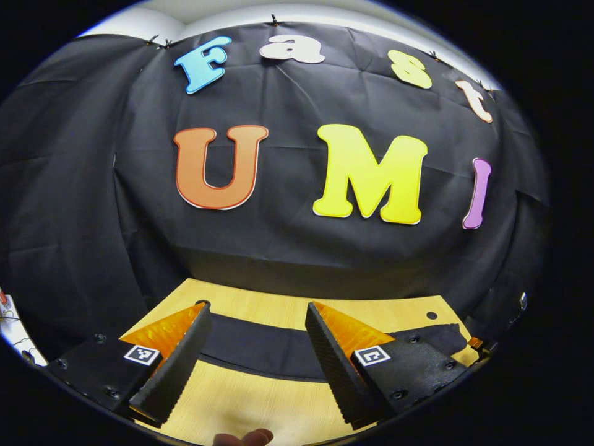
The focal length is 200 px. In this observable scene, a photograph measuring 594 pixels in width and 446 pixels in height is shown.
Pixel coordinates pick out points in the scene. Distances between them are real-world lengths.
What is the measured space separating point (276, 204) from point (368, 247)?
11.52 inches

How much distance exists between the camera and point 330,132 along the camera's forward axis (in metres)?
0.469

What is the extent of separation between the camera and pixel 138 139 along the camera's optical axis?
1.510 feet

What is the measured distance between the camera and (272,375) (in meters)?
0.320

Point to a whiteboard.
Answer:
[8, 316]

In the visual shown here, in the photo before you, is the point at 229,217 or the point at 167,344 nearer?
the point at 167,344

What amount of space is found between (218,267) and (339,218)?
0.420 m

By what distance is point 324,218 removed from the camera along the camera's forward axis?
52.8 centimetres

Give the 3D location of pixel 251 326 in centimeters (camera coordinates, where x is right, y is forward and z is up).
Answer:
(-11.7, 47.6, -33.2)

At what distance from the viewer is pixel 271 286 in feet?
2.061

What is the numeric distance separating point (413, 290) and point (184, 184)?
0.894 metres

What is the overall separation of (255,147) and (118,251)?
649mm

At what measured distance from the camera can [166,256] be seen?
1.992 ft

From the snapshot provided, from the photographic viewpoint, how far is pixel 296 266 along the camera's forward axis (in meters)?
0.572

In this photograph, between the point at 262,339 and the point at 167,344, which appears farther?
the point at 262,339

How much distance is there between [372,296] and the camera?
2.027ft

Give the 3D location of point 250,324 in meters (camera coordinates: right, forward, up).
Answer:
(-0.121, 0.484, -0.330)

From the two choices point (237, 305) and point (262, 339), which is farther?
point (237, 305)
